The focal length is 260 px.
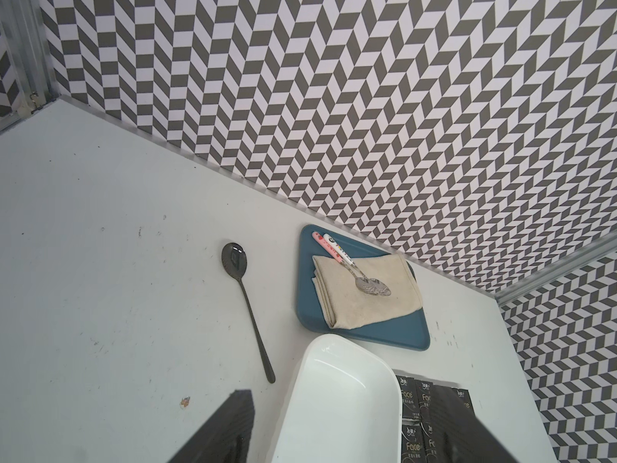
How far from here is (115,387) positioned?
291mm

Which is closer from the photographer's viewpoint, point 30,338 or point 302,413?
point 30,338

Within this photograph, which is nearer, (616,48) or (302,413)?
(302,413)

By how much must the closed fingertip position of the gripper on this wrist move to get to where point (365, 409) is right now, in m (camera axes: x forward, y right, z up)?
(0.292, 0.083, -0.203)

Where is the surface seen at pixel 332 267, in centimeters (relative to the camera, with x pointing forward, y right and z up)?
(50.7, 5.0, -6.9)

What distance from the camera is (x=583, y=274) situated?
0.653 metres

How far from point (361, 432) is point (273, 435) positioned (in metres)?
0.134

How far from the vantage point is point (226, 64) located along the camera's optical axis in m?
0.428

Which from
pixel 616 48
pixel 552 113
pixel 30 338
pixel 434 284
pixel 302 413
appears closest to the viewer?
pixel 30 338

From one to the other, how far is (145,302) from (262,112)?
34.0 cm

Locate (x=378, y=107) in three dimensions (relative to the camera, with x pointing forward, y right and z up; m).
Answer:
(0.460, 0.126, 0.205)

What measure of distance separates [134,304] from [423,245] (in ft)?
2.099

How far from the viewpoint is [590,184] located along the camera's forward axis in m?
0.536

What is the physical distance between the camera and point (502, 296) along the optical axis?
0.811m

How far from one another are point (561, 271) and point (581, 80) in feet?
1.722

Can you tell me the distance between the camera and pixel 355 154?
0.523m

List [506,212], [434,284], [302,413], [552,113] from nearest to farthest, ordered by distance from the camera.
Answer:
[302,413]
[552,113]
[506,212]
[434,284]

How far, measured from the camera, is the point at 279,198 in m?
0.599

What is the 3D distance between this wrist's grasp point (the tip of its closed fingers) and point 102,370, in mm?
321

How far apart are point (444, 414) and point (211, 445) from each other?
63 millimetres

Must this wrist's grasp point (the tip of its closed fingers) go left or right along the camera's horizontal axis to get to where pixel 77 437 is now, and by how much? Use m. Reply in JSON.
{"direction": "left", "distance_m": 0.231}

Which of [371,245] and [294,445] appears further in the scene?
[371,245]

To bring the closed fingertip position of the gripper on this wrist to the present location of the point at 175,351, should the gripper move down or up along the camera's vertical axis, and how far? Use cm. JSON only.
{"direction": "down", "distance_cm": 8.9}

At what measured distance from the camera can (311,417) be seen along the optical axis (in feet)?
1.156

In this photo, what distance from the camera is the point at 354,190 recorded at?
0.578 meters

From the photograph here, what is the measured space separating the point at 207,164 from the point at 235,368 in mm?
377

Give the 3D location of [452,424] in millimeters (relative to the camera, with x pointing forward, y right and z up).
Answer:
(62, 37, -47)
